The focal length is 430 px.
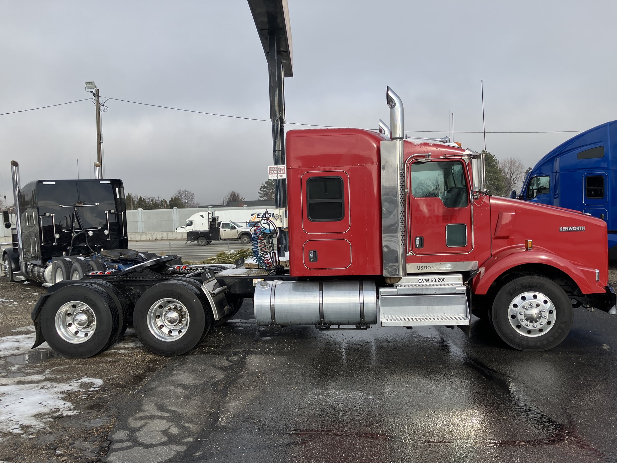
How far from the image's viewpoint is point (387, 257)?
545 centimetres

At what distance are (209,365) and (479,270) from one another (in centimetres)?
367

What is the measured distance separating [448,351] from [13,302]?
31.8ft

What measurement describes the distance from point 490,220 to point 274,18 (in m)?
6.03

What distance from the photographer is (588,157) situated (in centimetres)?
1202

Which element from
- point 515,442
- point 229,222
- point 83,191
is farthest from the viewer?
point 229,222

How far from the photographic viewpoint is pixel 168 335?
592 centimetres

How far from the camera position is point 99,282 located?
20.2 feet

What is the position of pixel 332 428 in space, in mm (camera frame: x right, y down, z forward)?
(215, 1738, 3809)

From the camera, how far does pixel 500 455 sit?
333 cm

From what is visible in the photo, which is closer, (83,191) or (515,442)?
(515,442)

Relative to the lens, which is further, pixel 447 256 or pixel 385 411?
pixel 447 256

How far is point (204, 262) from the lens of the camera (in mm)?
13132

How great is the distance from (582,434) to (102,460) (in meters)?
3.89

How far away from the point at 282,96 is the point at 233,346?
5.59 metres

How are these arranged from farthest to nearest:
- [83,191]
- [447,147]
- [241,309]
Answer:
[83,191]
[241,309]
[447,147]

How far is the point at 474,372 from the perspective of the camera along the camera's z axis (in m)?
4.99

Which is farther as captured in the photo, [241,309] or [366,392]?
[241,309]

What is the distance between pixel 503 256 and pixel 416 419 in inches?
103

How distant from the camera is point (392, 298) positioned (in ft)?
18.2

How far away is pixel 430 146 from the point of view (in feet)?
18.4

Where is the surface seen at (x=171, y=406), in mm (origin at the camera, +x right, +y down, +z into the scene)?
(-1370, 1749, 4328)

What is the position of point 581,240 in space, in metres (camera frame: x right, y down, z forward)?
(3.54, 0.12, 5.61)
